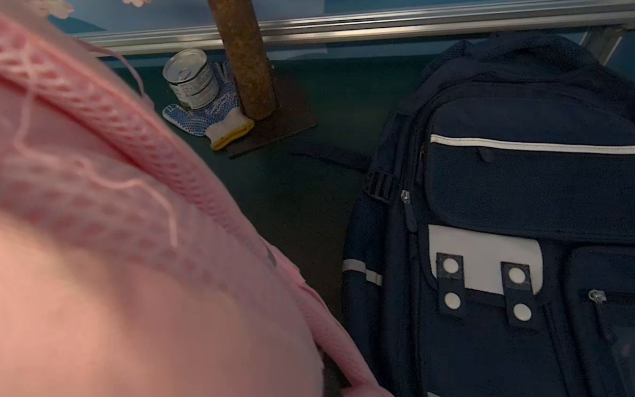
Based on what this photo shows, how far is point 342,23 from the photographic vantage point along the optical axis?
585mm

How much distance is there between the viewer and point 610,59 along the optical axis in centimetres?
57.2

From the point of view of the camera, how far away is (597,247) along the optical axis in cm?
38.1

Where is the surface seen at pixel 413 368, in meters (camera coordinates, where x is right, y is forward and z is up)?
(0.085, 0.336, -0.144)

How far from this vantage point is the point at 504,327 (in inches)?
13.83

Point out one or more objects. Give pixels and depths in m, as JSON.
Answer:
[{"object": "navy backpack", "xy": [549, 275], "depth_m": 0.372}]

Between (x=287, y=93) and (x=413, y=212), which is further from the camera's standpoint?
(x=287, y=93)

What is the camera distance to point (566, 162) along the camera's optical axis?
428mm

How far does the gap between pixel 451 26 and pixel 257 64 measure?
0.296m

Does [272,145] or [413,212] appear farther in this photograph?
[272,145]

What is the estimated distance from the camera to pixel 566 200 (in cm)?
40.9

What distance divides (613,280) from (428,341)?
0.183 meters

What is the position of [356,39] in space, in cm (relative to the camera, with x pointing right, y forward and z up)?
(5.9, 59.0, 24.1)

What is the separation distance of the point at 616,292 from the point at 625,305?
1.2 centimetres

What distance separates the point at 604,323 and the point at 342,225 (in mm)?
264

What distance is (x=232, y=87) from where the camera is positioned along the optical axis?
61.5 cm

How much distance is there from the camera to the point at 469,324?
13.95 inches
